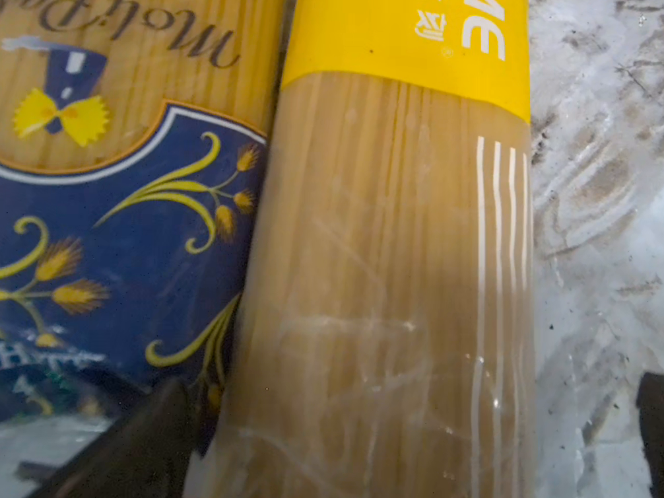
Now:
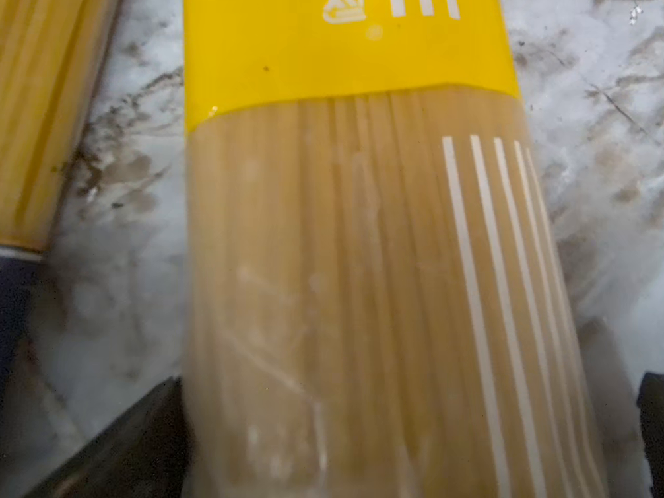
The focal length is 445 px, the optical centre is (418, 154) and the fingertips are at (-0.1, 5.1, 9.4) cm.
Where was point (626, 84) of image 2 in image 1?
[639, 65]
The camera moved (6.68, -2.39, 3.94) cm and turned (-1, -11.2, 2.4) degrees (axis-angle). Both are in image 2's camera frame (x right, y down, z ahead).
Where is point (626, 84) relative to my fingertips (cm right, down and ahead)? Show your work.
Same point in image 1: (639, 65)
Lens distortion: small
Without the rotation = (639, 65) rotated by (1, 11.2, -2.4) degrees = (757, 32)
Shift in x = 757 - 626 = 131 px
Pixels from centre = 757 - 418 = 339 px
Depth = (focal length * move right - pixels from centre * move ahead) / shift = (445 * 6.68 - 339 * 3.94) / 131 = (2972.6 - 1335.66) / 131 = 1636.94 / 131 = 12.5 cm
Right of the camera = (x - centre x) * depth / focal length = (626 - 418) * 12.5 / 445 = 5.8 cm
Down from the camera = (y - centre y) * depth / focal length = (84 - 154) * 12.5 / 445 = -2.0 cm
From the fingertips = (right, down, depth) - fingertips = (5.8, -2.0, 12.5) - (-0.1, 5.1, 9.4) = (5.9, -7.1, 3.1) cm
Between the fingers? no
